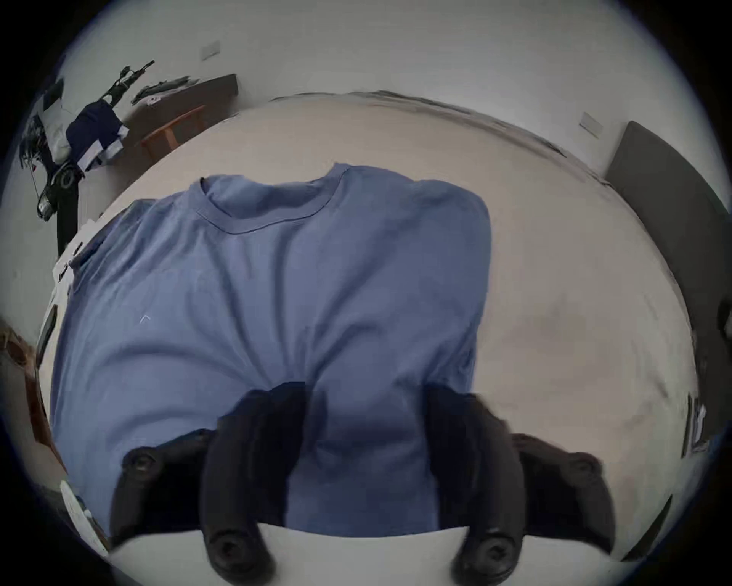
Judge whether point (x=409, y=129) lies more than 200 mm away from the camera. Yes.
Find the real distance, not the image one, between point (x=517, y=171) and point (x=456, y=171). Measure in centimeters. roughly 16.2 cm
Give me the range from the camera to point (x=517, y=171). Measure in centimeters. 28.9 cm from the camera.
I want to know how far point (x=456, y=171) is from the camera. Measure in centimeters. Depth: 25.5 cm.
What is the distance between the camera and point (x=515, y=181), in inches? Roughly 10.3 in.
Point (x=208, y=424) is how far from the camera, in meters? Approximately 0.134 m.
